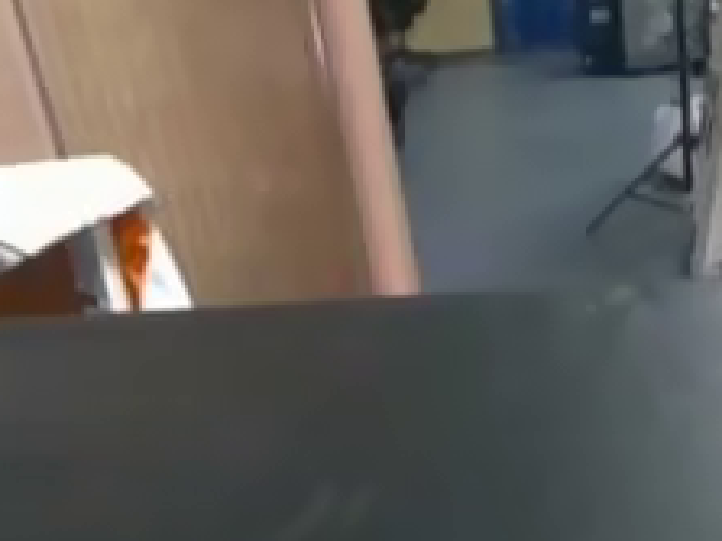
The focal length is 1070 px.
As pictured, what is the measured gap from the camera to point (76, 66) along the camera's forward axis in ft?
6.413

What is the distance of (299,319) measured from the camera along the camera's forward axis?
654 millimetres

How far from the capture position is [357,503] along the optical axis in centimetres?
43.2

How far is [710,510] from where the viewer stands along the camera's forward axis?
1.233 feet

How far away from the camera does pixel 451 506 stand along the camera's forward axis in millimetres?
415

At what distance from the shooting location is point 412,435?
18.90 inches

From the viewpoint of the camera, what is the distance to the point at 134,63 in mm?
1974

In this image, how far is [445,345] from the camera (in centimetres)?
57.3

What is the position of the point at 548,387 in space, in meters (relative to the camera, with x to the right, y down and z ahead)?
(0.090, 0.056, 0.501)

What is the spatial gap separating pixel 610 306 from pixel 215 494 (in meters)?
0.244

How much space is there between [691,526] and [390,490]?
0.126 metres

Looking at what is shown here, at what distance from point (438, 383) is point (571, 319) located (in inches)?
3.70

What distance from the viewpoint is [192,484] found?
47.6 cm

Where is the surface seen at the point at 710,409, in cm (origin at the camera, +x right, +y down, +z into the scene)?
(15.3, 6.0, 44.9)

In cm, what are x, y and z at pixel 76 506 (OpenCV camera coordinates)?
(-12.4, 10.5, 47.7)

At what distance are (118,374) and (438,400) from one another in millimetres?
206
